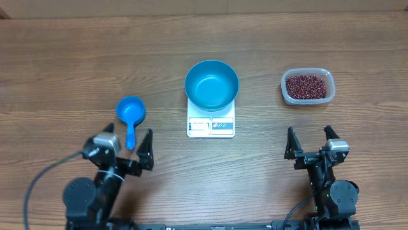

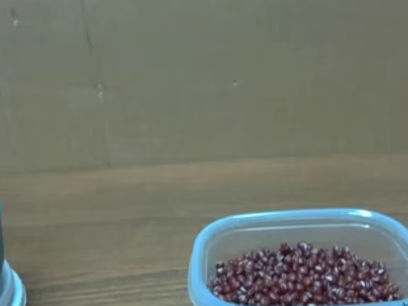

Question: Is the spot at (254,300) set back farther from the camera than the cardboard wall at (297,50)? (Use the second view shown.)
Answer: no

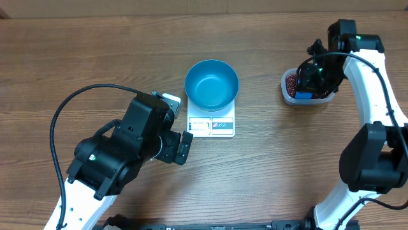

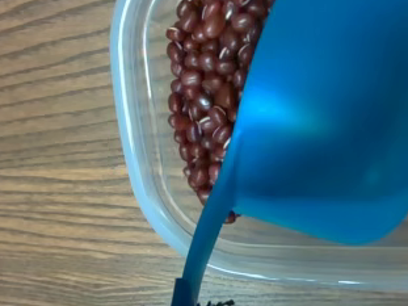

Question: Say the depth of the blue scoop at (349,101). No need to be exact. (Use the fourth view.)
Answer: approximately 11 centimeters

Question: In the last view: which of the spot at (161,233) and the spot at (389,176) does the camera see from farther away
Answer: the spot at (161,233)

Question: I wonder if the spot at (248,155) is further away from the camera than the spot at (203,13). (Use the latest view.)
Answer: no

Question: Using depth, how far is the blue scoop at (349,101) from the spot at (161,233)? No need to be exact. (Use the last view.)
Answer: approximately 8 centimeters

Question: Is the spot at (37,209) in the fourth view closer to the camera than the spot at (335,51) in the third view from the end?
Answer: yes

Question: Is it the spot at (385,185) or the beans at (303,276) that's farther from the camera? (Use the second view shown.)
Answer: the spot at (385,185)

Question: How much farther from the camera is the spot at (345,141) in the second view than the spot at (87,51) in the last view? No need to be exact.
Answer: 41 centimeters

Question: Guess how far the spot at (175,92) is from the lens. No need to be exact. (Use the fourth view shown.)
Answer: approximately 16 centimeters

